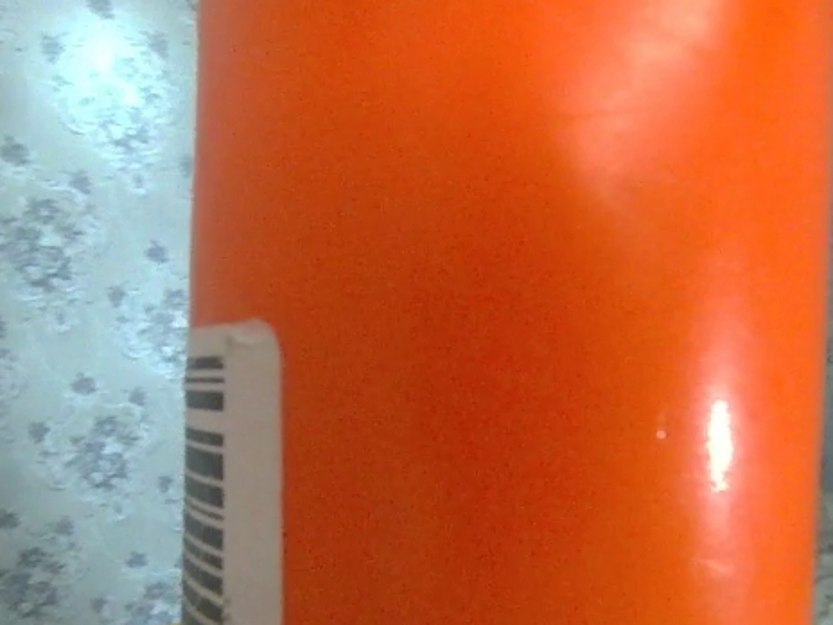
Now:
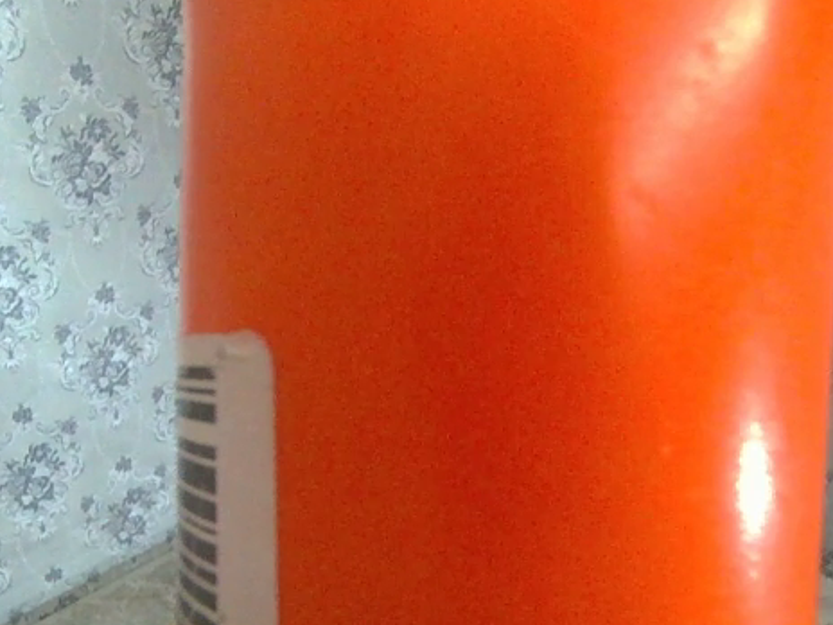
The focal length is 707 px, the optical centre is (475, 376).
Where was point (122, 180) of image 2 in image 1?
hidden
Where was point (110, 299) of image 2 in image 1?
hidden
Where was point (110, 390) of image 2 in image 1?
hidden
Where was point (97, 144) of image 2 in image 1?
hidden
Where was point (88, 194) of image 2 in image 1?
hidden
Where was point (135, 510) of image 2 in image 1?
hidden
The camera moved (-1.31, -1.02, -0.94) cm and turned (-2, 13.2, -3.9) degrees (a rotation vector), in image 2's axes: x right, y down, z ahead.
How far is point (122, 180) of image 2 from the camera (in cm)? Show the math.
In image 1: hidden, so can't triangulate
Depth by eye ≈ 42.3 cm
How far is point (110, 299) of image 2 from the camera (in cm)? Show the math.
In image 1: hidden, so can't triangulate
Depth by eye ≈ 44.4 cm
